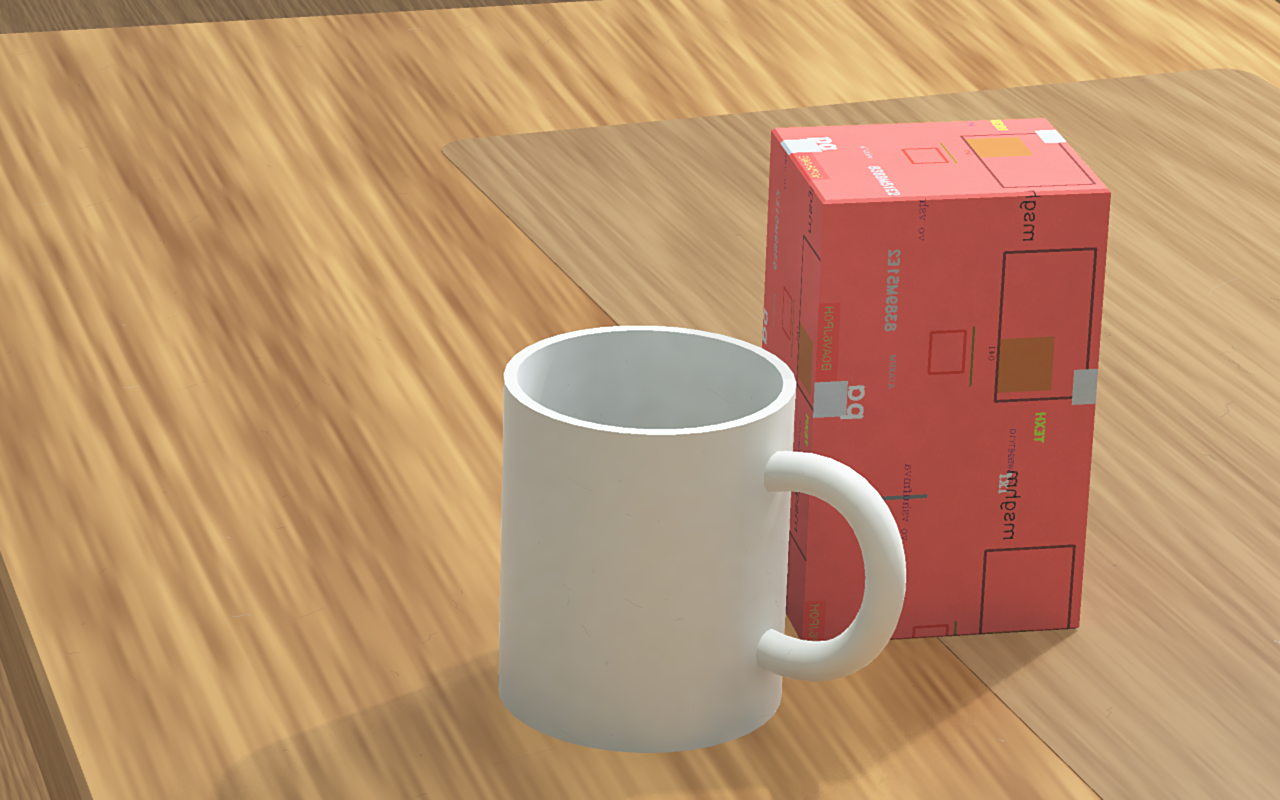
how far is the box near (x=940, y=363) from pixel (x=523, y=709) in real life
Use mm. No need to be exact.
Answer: 139 mm.
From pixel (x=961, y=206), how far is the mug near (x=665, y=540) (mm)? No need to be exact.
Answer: 119 mm.
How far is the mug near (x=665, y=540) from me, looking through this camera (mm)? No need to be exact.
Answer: 1073 mm.
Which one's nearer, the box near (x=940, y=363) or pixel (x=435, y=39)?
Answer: The box near (x=940, y=363).
